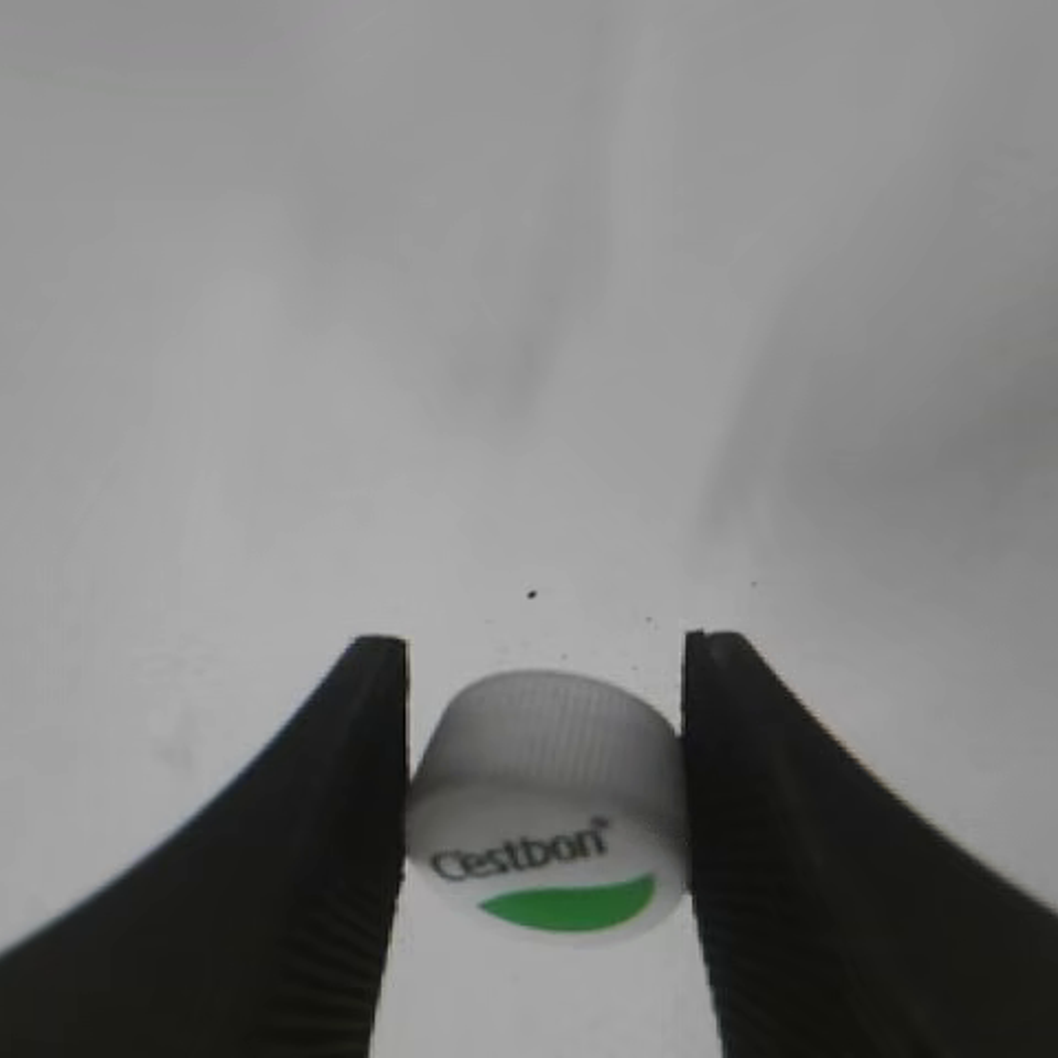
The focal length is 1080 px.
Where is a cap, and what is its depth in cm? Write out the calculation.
Location: (549, 805)
Edge pixels: (411, 781), (687, 827)
Size in the image = √((687 - 411)² + (827 - 781)²) = 280 px
Actual size ≈ 2.8 cm
Depth = focal length · actual size / size in the image = 1080 · 2.8 / 280 = 10.8 cm
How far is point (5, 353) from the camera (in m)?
0.16
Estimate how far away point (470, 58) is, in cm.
14.7
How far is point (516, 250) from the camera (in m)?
0.15
